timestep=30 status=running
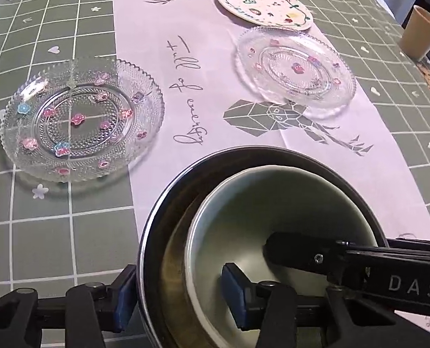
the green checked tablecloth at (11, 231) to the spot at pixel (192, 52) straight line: 26.6 centimeters
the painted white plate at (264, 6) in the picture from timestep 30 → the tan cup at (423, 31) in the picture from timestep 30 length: 29.2 centimeters
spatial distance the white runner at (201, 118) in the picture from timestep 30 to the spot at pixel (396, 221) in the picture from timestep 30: 21.7 centimeters
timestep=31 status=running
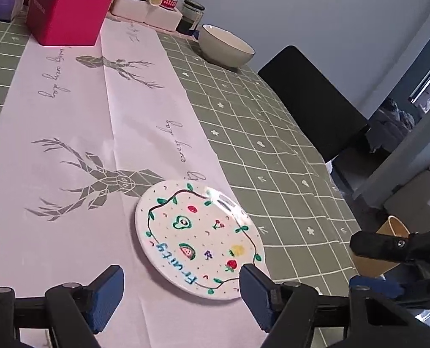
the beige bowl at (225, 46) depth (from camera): 70.4 centimeters
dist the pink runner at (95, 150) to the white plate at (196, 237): 15.2 centimeters
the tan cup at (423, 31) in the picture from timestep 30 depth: 42.6 centimeters
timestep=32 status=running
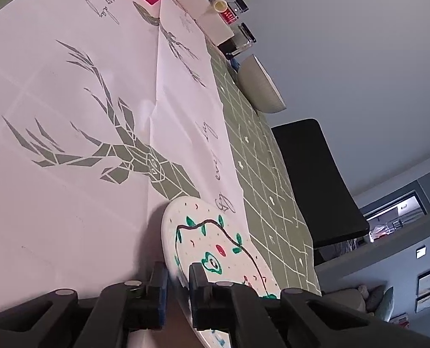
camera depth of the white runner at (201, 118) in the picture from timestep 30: 29.1 centimeters
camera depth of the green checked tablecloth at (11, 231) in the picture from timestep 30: 20.1 centimeters
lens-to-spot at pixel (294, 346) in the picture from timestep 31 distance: 6.5 centimeters
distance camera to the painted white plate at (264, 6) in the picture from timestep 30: 43.5 centimeters
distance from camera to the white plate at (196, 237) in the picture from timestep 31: 31.9 centimeters
